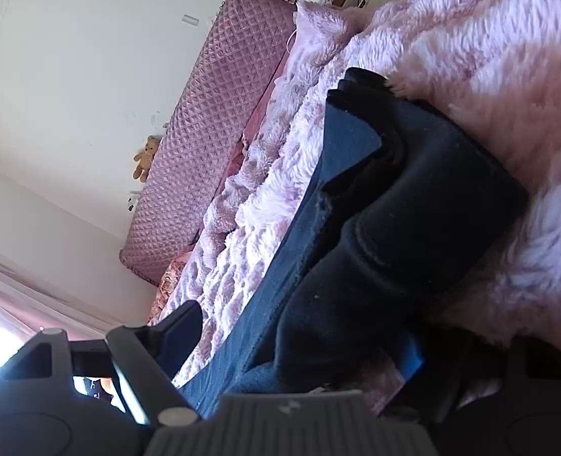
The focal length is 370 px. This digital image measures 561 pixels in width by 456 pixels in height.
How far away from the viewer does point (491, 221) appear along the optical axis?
76mm

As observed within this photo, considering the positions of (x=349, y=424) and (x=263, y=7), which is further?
(x=263, y=7)

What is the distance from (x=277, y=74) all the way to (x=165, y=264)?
1.435 metres

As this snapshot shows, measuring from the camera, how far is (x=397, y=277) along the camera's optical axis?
83 millimetres

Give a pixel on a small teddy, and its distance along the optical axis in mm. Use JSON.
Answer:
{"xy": [145, 157], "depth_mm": 2328}

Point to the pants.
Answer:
[397, 221]

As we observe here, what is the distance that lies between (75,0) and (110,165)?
3.856 ft

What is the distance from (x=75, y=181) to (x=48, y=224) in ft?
1.236

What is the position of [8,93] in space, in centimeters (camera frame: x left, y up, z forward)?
(198.7, 95.3, 210.0)

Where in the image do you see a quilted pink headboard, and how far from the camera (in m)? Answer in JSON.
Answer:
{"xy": [214, 116], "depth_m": 1.955}

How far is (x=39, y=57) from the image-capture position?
199.3 cm

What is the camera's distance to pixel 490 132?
0.100 metres

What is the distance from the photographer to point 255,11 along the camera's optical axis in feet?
5.476

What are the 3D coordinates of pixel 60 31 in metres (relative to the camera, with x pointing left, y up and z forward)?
(1.443, 1.259, 1.917)

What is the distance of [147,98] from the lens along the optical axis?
2189mm

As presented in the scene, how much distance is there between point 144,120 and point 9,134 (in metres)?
1.187

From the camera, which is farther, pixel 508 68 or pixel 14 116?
pixel 14 116

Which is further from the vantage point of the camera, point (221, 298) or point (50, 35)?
point (50, 35)

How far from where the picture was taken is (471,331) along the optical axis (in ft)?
0.273

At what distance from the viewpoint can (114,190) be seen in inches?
99.14
